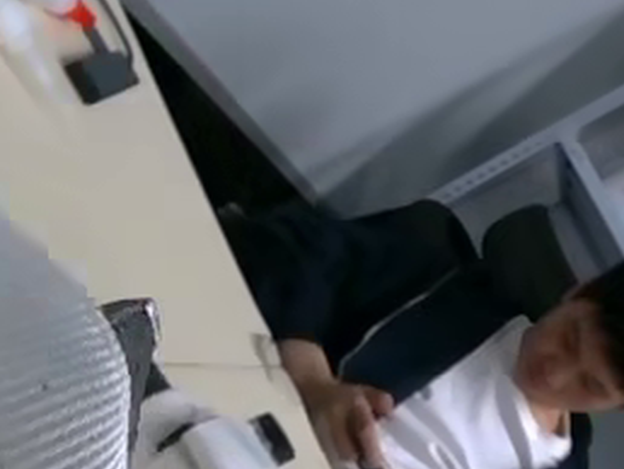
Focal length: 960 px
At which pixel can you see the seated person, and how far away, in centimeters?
(x=518, y=429), 123.2 cm
